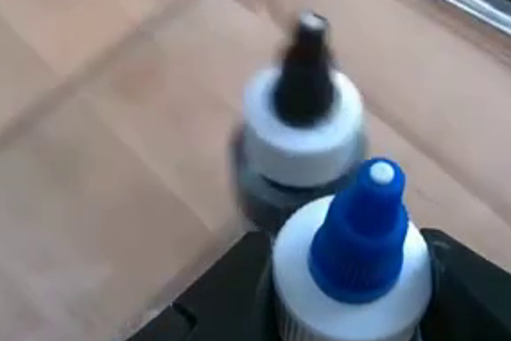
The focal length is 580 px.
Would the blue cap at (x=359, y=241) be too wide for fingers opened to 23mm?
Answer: nope
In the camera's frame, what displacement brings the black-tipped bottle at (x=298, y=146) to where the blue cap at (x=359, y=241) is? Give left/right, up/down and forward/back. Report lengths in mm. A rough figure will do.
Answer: right by 8mm, then down by 14mm, then back by 45mm
